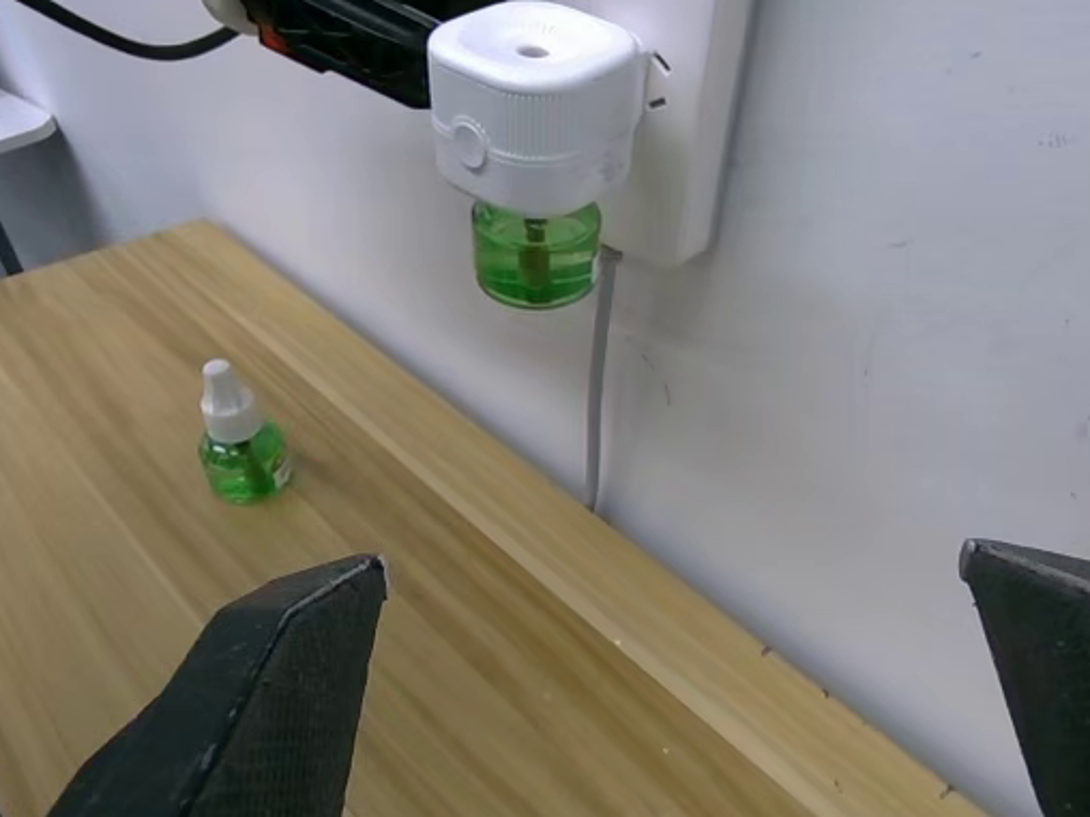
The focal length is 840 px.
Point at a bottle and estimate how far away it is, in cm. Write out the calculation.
Location: (243, 449)
Opposite edges: (199, 443), (268, 420)
Apparent span = √((268 − 199)² + (443 − 420)²) = 73 px
Actual span ≈ 4.0 cm
Depth = focal length × actual span / apparent span = 840 × 4.0 / 73 = 46.0 cm
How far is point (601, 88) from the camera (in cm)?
22.3
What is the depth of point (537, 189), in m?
0.23
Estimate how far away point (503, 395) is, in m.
0.52
